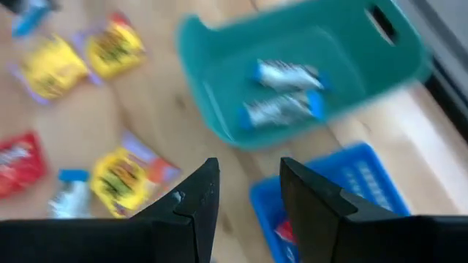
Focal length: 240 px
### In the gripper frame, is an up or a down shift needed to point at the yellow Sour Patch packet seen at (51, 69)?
up

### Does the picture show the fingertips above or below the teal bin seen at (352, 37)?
below

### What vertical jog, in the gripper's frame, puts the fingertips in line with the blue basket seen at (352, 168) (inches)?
2.3 in down

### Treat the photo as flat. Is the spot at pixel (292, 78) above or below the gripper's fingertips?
above

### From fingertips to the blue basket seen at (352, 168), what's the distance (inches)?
6.3 in

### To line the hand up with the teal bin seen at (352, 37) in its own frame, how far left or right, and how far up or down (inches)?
5.0 in right and 2.4 in up

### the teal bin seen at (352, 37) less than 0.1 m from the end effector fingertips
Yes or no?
no

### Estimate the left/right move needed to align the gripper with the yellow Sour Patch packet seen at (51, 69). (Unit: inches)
8.8 in left

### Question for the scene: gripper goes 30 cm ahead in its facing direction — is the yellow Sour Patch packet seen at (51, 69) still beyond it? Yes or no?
no

